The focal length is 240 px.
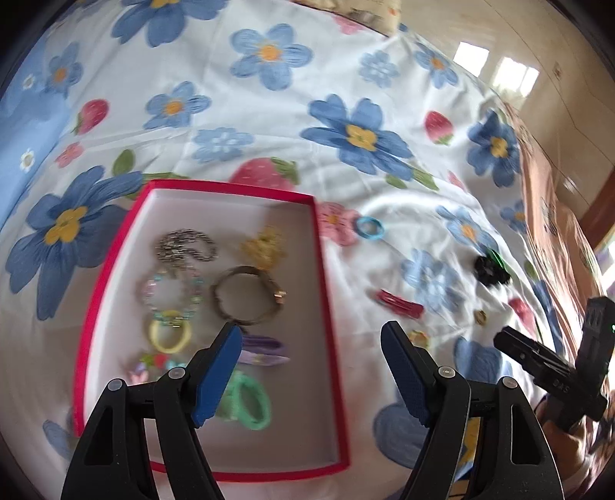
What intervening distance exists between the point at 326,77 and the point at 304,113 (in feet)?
0.36

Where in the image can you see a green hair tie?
(246, 400)

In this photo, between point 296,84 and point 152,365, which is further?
point 296,84

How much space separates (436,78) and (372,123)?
0.28m

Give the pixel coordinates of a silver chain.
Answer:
(184,246)

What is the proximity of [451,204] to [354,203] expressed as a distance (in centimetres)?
27.6

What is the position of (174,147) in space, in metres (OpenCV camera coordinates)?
(-0.247, -0.208, 0.337)

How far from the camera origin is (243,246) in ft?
0.77

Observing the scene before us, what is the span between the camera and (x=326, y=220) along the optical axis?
12.90 inches

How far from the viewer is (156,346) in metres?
0.16

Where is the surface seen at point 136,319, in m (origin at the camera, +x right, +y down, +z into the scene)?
(-0.157, 0.050, 0.165)

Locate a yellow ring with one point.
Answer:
(168, 334)

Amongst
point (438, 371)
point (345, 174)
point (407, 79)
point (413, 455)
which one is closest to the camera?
point (438, 371)

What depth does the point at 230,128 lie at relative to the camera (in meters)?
0.39

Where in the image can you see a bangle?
(246, 294)

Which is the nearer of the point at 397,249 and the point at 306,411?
the point at 306,411

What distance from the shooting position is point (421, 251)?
334 mm

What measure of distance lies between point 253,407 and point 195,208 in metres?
0.22

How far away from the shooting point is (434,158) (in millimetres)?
559

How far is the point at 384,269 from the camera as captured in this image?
0.965 ft

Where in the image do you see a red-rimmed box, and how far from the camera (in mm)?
(325, 307), 208 mm

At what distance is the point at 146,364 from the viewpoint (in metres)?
0.15
